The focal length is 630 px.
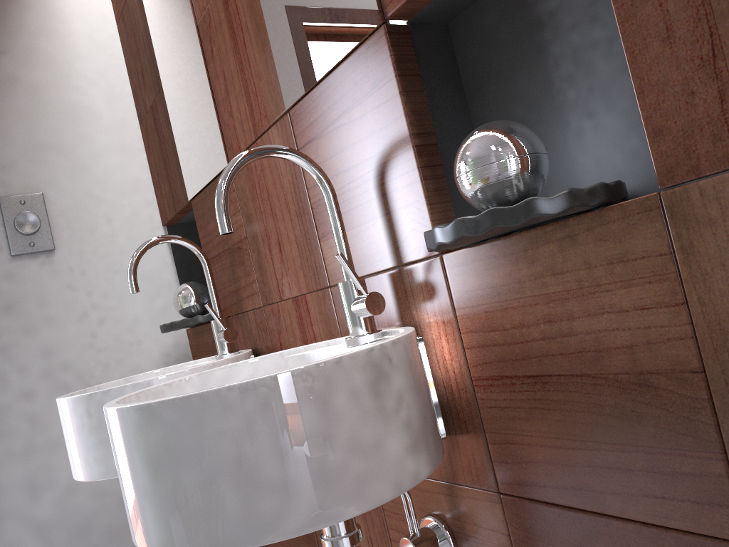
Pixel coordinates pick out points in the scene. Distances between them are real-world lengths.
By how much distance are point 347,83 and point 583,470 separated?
615 millimetres

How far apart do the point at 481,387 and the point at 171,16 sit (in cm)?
120

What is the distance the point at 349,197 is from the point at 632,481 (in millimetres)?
566

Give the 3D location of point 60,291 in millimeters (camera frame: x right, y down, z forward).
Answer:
(-840, 50, 1742)

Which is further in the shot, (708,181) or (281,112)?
(281,112)

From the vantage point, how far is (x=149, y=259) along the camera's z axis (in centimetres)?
188

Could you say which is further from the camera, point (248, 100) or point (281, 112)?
point (248, 100)

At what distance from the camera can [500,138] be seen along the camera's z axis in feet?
2.14

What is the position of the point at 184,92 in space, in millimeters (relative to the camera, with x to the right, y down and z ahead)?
(-436, -438, 1525)

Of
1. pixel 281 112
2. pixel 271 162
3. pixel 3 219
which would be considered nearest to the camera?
pixel 281 112

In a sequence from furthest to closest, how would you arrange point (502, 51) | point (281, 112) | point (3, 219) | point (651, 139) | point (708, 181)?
point (3, 219), point (281, 112), point (502, 51), point (651, 139), point (708, 181)

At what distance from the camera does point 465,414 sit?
2.77 feet

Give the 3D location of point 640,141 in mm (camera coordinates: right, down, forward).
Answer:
(302, -144, 690)

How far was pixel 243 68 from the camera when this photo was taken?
1.23 meters

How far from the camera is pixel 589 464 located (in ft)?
2.24

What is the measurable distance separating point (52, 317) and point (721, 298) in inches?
65.3

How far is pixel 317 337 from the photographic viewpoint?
117 cm

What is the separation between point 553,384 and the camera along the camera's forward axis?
2.31 feet

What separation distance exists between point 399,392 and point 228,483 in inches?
8.3

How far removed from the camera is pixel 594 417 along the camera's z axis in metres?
0.66

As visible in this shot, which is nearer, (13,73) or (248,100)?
(248,100)

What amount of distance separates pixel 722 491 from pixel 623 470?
101 millimetres

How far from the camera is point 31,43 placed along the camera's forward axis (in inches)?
71.0
